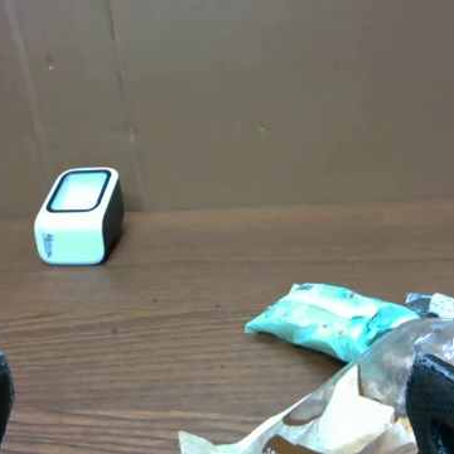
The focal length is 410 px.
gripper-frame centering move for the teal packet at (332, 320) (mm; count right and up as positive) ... [+97, -130]
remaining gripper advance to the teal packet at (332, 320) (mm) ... 189
